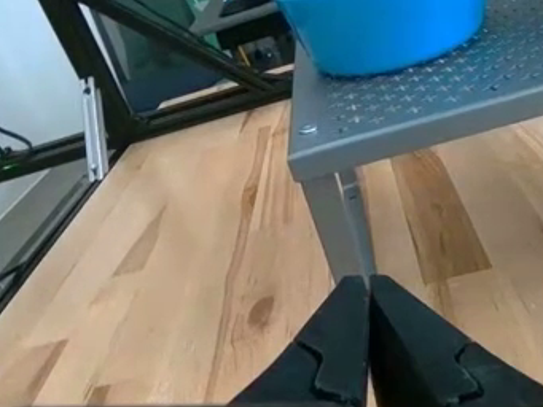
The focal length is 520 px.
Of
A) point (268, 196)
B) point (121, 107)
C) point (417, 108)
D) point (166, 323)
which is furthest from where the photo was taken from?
point (121, 107)

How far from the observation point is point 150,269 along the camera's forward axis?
45.8 centimetres

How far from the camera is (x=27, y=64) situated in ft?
8.971

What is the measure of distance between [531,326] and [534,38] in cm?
14.9

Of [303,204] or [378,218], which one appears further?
[303,204]

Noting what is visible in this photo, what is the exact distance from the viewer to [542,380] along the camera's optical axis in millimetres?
235

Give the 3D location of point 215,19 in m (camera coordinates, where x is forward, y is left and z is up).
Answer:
(1.137, 0.117, 0.397)

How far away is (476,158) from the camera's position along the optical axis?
431 mm

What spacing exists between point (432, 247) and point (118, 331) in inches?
9.32

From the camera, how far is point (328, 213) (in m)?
0.230

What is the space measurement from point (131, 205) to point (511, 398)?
1.862 feet

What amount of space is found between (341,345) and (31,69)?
9.895 feet

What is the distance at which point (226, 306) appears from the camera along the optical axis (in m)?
0.374

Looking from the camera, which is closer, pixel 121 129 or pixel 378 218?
pixel 378 218

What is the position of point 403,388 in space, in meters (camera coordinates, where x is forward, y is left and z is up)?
(0.072, -0.019, -0.026)

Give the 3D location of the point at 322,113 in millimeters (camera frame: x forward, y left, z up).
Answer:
(245, -25, 43)

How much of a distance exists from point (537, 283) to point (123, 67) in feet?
2.455

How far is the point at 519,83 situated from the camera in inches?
7.95

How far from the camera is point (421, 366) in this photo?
0.212ft

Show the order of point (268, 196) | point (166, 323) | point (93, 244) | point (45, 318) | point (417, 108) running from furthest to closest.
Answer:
1. point (93, 244)
2. point (268, 196)
3. point (45, 318)
4. point (166, 323)
5. point (417, 108)

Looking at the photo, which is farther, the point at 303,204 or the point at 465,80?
the point at 303,204

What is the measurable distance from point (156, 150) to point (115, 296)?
0.340 meters

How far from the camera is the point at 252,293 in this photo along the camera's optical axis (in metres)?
0.377
